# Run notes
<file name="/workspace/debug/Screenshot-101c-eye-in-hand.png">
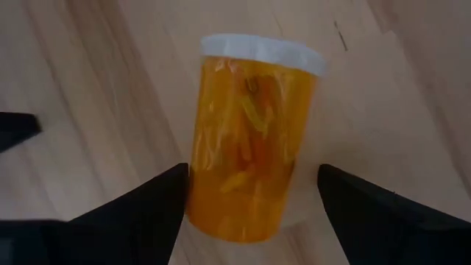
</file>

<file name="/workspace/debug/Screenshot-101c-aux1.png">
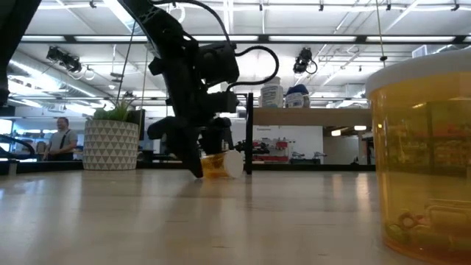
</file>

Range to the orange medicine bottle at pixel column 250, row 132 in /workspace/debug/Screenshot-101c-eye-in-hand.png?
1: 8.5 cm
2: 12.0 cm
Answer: 1
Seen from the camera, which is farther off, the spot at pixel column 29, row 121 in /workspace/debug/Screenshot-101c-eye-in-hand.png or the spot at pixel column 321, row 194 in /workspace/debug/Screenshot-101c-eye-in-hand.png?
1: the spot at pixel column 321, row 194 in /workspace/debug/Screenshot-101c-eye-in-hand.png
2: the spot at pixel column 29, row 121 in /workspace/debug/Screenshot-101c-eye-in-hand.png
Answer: 2
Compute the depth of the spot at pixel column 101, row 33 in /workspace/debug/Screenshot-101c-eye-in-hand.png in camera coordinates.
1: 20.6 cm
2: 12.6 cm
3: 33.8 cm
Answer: 2
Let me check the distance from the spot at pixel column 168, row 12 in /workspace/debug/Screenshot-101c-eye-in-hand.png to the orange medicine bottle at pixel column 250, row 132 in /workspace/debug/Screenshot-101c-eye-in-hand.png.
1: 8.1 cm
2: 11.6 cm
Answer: 1
